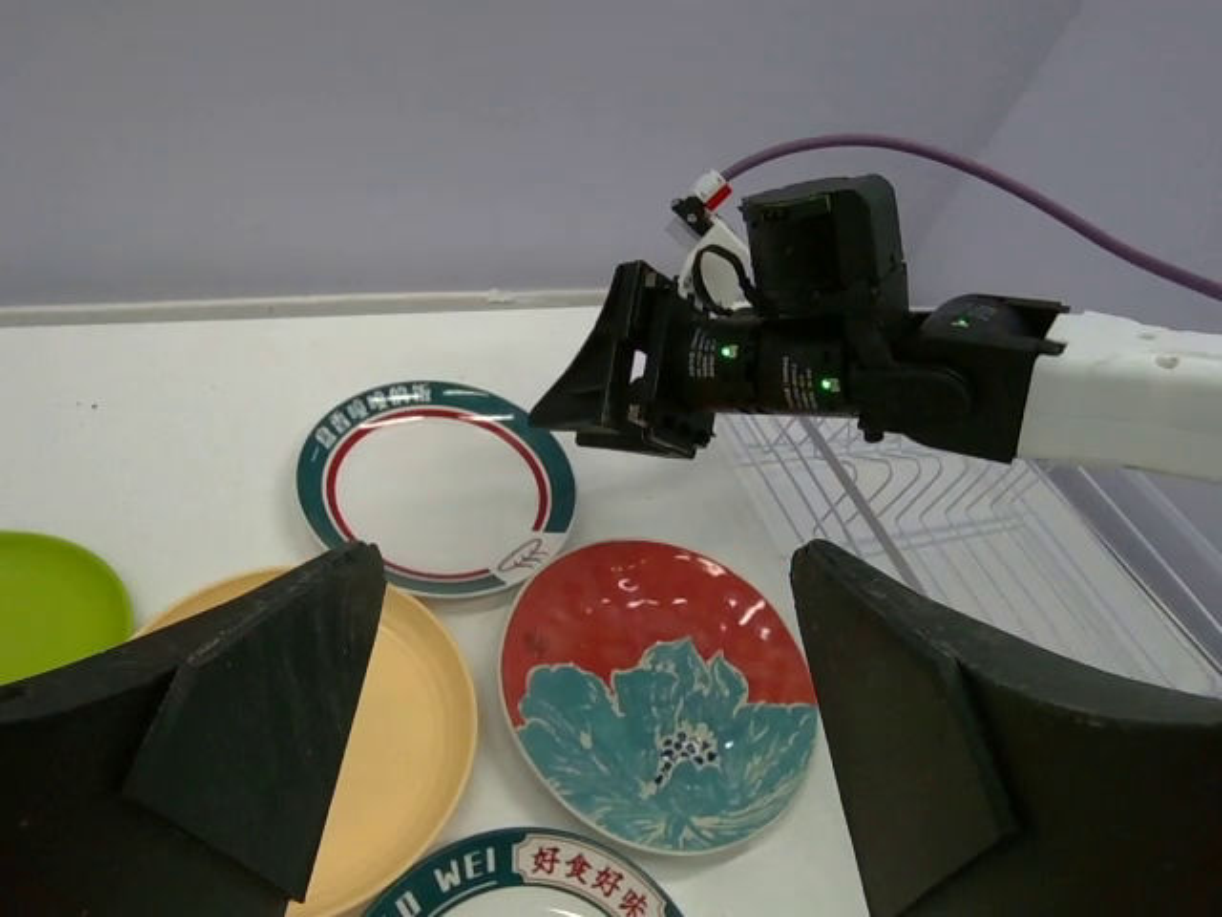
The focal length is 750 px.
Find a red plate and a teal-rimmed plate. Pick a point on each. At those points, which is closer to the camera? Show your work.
Red plate: at (659, 692), depth: about 48.4 cm
Teal-rimmed plate: at (430, 469), depth: about 56.2 cm
Depths: 48.4 < 56.2
Answer: red plate
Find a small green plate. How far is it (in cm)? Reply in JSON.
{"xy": [65, 606], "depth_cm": 41.5}
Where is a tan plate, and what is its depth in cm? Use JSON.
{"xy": [405, 772], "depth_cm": 41.0}
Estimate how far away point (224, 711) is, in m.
0.091
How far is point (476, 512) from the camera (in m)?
0.547
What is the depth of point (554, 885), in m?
0.392
